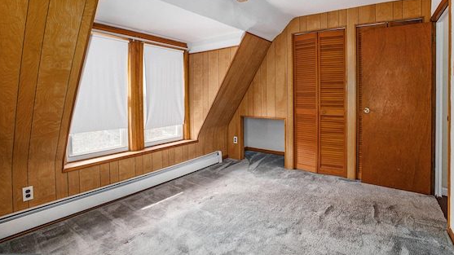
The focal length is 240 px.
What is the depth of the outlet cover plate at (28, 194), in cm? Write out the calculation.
Opposite edges: (27, 186), (27, 201)
Actual size ≈ 12.9 cm
Apparent size = 201 - 186 = 15 px
Depth = focal length × actual size / apparent size = 240 × 12.9 / 15 = 206.4 cm
